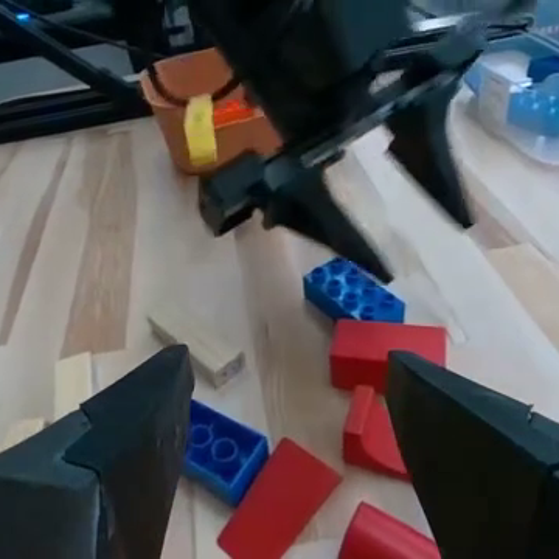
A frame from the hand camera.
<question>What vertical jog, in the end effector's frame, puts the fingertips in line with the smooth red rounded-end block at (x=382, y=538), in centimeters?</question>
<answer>11.4 centimeters down</answer>
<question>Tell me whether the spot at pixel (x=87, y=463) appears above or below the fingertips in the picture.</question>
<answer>Below</answer>
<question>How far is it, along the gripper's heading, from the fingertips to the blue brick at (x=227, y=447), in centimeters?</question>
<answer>11.7 centimeters</answer>
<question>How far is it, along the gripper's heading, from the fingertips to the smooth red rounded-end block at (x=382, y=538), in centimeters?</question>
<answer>6.2 centimeters</answer>
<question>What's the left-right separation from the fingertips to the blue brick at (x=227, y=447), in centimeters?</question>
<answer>2.2 centimeters to the left</answer>
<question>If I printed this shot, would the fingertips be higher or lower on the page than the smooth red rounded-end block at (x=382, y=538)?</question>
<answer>Higher</answer>
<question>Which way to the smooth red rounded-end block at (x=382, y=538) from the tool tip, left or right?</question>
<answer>Right</answer>
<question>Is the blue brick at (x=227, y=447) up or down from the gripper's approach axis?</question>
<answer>Down</answer>
